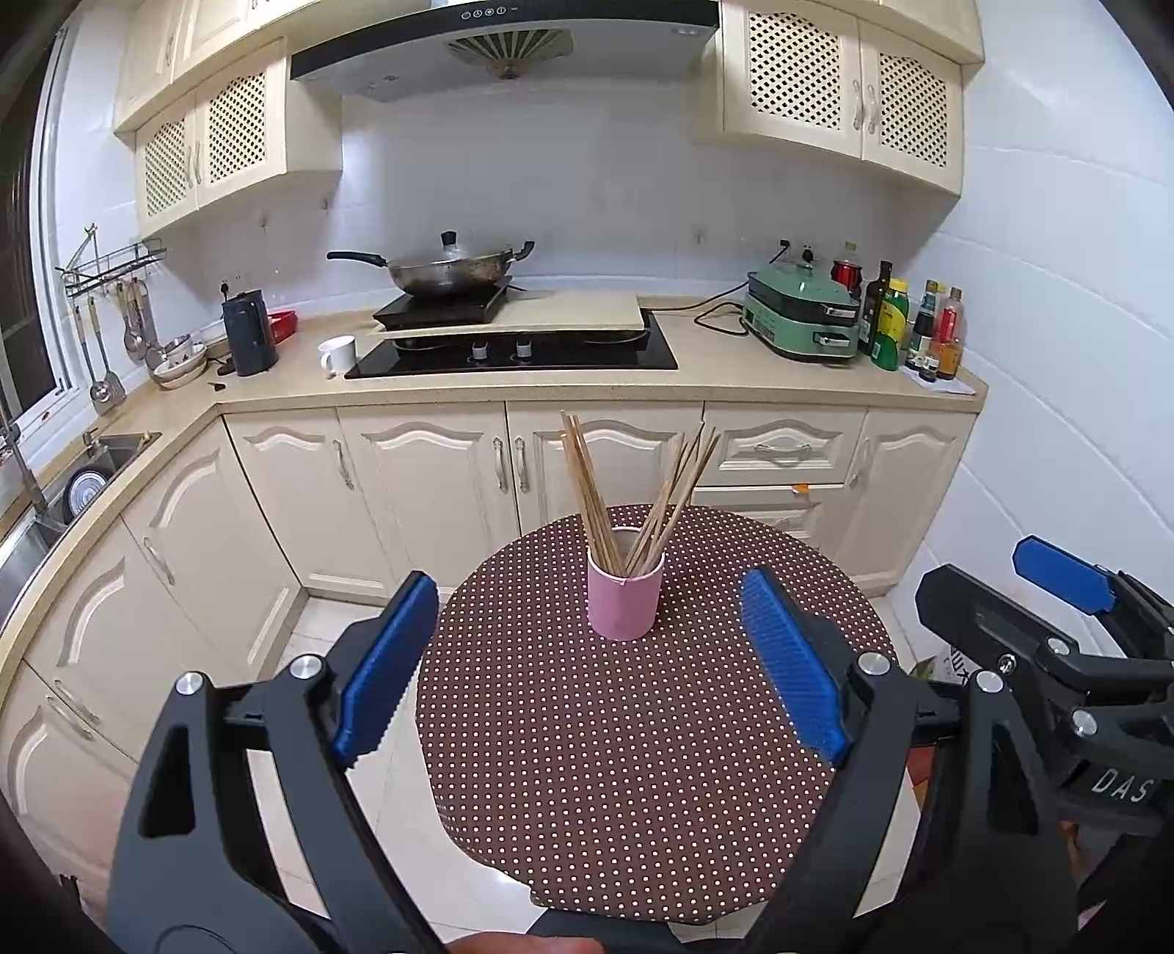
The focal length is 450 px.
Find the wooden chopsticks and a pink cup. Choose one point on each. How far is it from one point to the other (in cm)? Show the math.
Wooden chopsticks: pixel (588, 478), depth: about 46.9 cm
Pink cup: pixel (624, 599), depth: about 43.6 cm
Gap in the image plane: about 12.6 cm
Depth gap = 46.9 - 43.6 = 3.3 cm
Straight-line distance = sqrt(gap in the image plane^2 + depth gap^2) = sqrt(12.6^2 + 3.3^2) = 13.0 cm
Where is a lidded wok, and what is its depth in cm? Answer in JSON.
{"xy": [452, 270], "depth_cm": 92.4}
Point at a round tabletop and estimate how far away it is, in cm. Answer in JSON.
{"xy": [632, 771], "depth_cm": 34.4}
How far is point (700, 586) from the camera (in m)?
0.546
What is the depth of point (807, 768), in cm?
32.5
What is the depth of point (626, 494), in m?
1.010
